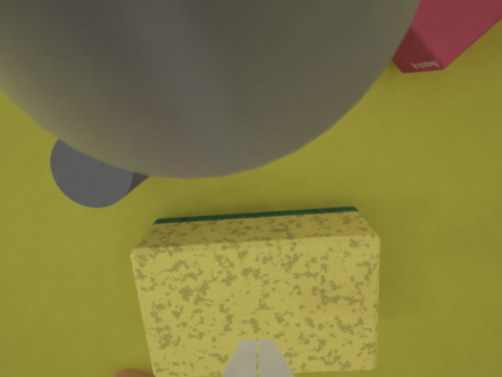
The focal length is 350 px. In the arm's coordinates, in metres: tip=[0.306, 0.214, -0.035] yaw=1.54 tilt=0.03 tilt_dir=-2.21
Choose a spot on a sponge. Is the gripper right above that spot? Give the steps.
Sponge: at (260, 289)
Where the gripper would land: (258, 309)
Offset right in the picture ≈ 0.002 m
Offset up in the picture ≈ 0.009 m
Picture right, in the arm's axes = (cos(yaw), sin(yaw)) = (cos(1.54), sin(1.54)) = (0.031, 1.000)
Picture up, in the arm's axes = (-sin(yaw), cos(yaw)) = (-1.000, 0.031)
Move = offset right × picture right + offset up × picture up = 0.002 × (0.031, 1.000) + 0.009 × (-1.000, 0.031) = (-0.009, 0.002) m
Target = tip + move = (0.306, 0.214) + (-0.009, 0.002) = (0.297, 0.216) m
Length of the move = √((-0.009)² + 0.002²) = 0.009 m
Lined up (within 0.02 m)? 0.009 < 0.02, so yes
